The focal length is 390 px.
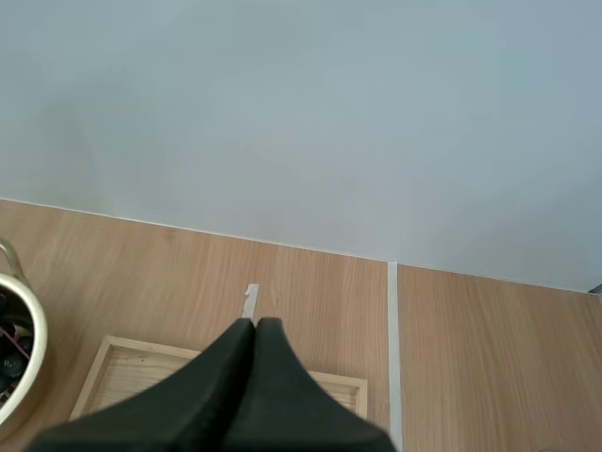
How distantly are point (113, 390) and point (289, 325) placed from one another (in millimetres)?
182

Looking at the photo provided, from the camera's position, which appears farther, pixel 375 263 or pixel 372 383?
pixel 375 263

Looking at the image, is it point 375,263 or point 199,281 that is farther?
point 375,263

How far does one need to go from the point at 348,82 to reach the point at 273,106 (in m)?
0.06

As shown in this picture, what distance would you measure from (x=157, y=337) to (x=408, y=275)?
0.30 meters

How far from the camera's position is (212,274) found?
0.45m

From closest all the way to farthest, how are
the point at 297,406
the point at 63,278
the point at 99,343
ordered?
the point at 297,406 < the point at 99,343 < the point at 63,278

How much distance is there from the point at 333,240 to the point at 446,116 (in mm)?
204

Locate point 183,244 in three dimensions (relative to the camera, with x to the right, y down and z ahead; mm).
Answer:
(-141, 22, 467)

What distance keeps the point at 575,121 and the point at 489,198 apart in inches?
3.90

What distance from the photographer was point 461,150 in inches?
12.82

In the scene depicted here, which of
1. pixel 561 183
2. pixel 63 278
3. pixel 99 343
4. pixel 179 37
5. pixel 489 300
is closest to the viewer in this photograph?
pixel 179 37

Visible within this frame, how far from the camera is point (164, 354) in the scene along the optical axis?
370 millimetres

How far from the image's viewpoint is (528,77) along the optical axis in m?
0.27

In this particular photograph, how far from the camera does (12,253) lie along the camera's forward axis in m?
0.35

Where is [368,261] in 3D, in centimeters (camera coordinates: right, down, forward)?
(8.4, 4.4, 48.1)

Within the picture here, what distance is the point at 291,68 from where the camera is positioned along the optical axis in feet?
0.92

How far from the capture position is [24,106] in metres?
0.34

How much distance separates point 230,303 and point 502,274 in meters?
0.33

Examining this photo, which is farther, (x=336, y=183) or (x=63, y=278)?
(x=63, y=278)

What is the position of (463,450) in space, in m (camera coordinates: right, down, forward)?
(0.158, 0.219, 0.371)

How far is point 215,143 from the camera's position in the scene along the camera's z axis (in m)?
0.35

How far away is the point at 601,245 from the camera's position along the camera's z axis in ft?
1.34
